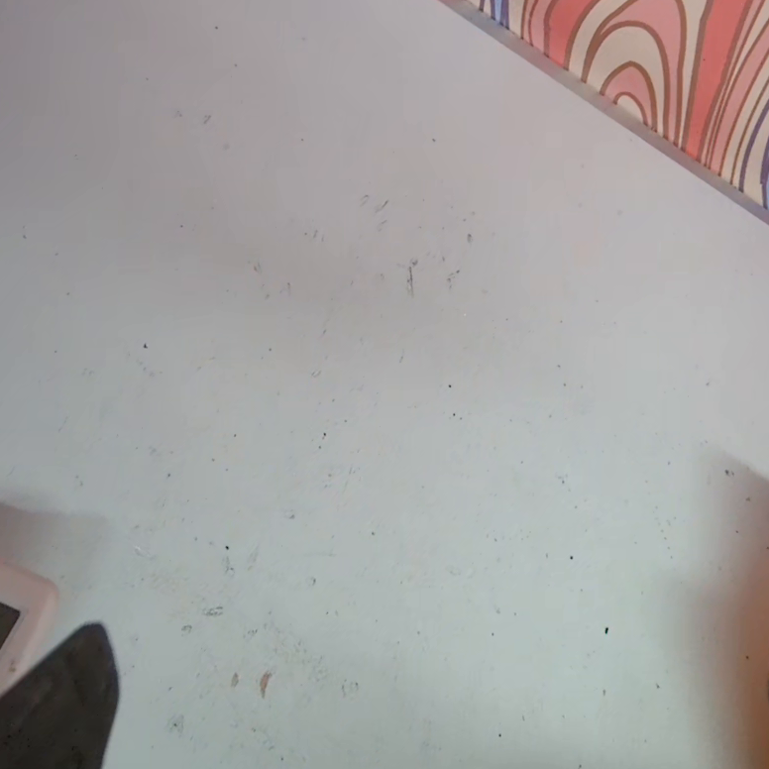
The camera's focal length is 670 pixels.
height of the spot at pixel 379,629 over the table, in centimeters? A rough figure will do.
It's 0 cm up.
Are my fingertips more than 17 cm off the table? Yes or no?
Yes.
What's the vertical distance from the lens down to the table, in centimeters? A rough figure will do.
It's 32 cm up.
